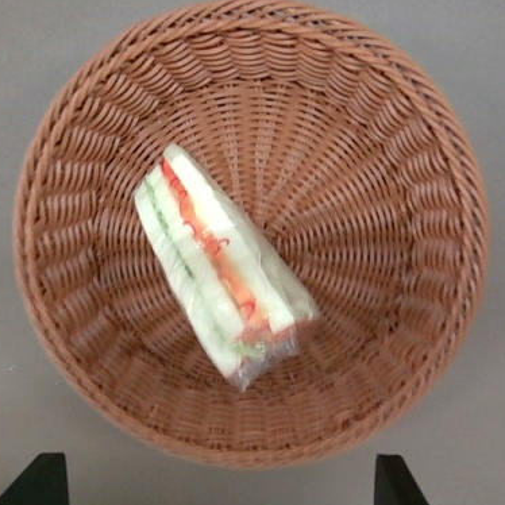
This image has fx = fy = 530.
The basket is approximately 28.5 cm in width.
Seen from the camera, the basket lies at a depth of 34.1 cm.
